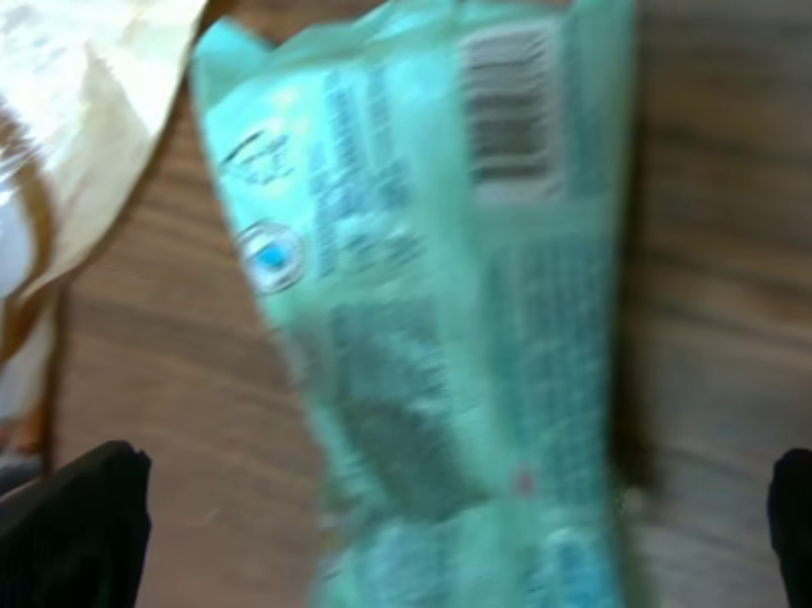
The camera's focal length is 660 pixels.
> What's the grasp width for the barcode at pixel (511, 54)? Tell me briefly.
About 1.4 cm across.
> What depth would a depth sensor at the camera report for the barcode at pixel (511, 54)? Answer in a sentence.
The camera is 10.0 cm from the barcode at pixel (511, 54).
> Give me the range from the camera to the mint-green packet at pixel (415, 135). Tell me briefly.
Maybe 10.6 cm.
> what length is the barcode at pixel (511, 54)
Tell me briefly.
Estimated 2.6 cm.
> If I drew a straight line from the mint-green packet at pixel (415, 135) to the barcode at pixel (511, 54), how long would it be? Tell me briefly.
Estimated: 2.0 cm.
